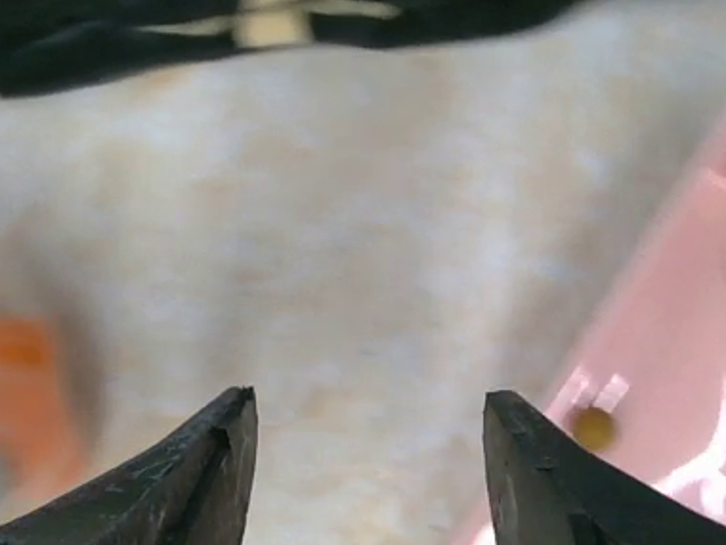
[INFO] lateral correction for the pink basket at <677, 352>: right by 14 centimetres
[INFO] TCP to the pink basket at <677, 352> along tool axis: 13 centimetres
